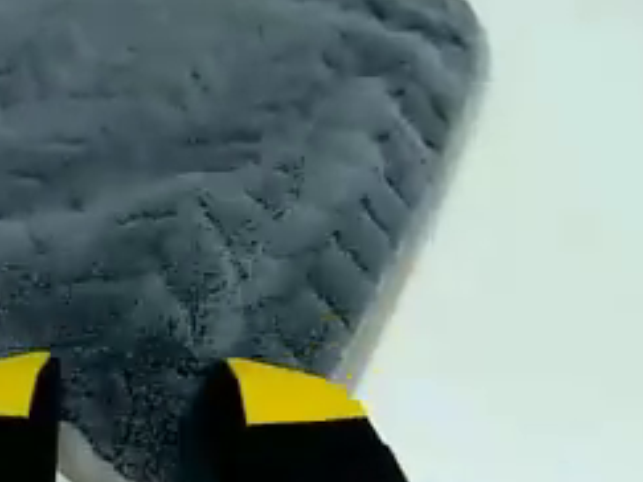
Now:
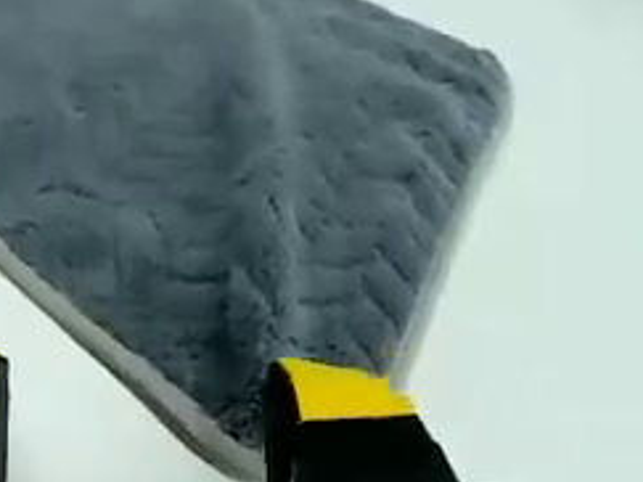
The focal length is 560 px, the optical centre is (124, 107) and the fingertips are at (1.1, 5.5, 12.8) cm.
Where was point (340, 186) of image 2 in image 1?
[298, 160]
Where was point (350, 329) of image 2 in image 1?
[285, 334]
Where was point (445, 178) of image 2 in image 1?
[421, 141]
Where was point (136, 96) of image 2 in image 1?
[49, 84]
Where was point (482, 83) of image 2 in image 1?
[455, 28]
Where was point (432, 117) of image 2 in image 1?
[405, 71]
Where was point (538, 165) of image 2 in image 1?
[518, 122]
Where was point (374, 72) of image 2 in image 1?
[335, 24]
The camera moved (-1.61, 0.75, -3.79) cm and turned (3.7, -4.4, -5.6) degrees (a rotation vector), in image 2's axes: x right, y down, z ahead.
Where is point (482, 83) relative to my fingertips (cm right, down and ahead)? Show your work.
In image 1: (455, 28)
Lens distortion: too large to triangulate
Depth ≈ 28.4 cm
Right of the camera ≈ 21.3 cm
Down from the camera ≈ -1.4 cm
Offset = (right, down, depth) - fingertips = (21.3, -1.4, 28.4) - (1.1, 5.5, 12.8) = (20.2, -6.9, 15.6) cm
Between the fingers? no
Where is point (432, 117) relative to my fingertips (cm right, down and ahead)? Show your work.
In image 1: (405, 71)
Lens distortion: too large to triangulate
Depth ≈ 24.9 cm
Right of the camera ≈ 15.3 cm
Down from the camera ≈ 0.5 cm
Offset = (right, down, depth) - fingertips = (15.3, 0.5, 24.9) - (1.1, 5.5, 12.8) = (14.2, -5.0, 12.1) cm
Between the fingers? no
